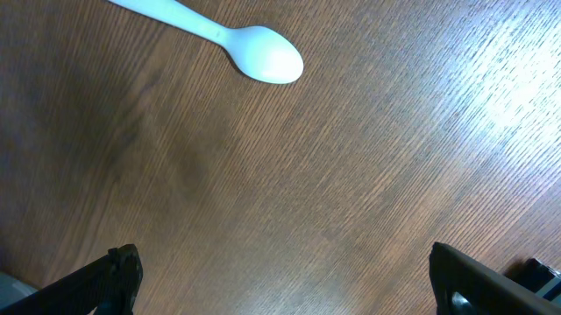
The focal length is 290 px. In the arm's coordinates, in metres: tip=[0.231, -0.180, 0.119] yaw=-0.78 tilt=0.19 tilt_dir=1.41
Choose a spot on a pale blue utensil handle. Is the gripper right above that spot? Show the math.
Pale blue utensil handle: pixel (199, 24)
Going straight down, the gripper lands at: (297, 158)
Error right in the image ≈ -0.069 m
Error up in the image ≈ 0.094 m
Image right, in the arm's axes = (cos(yaw), sin(yaw)) = (cos(-0.78), sin(-0.78)) = (0.711, -0.703)
Image up, in the arm's axes = (-sin(yaw), cos(yaw)) = (0.703, 0.711)
Move = error right × image right + error up × image up = -0.069 × (0.711, -0.703) + 0.094 × (0.703, 0.711) = (0.017, 0.115) m
New position = tip + move = (0.231, -0.180) + (0.017, 0.115) = (0.248, -0.065) m
Length of the move = √(0.017² + 0.115²) = 0.116 m
Lined up (within 0.02 m)? 0.116 ≥ 0.02, so no
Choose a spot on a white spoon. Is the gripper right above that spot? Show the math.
White spoon: pixel (264, 53)
Going straight down, the gripper lands at: (297, 158)
Error right in the image ≈ -0.023 m
Error up in the image ≈ 0.074 m
Image right, in the arm's axes = (cos(yaw), sin(yaw)) = (cos(-0.78), sin(-0.78)) = (0.711, -0.703)
Image up, in the arm's axes = (-sin(yaw), cos(yaw)) = (0.703, 0.711)
Move = error right × image right + error up × image up = -0.023 × (0.711, -0.703) + 0.074 × (0.703, 0.711) = (0.036, 0.069) m
New position = tip + move = (0.231, -0.180) + (0.036, 0.069) = (0.267, -0.111) m
Length of the move = √(0.036² + 0.069²) = 0.078 m
Lined up (within 0.02 m)? 0.078 ≥ 0.02, so no
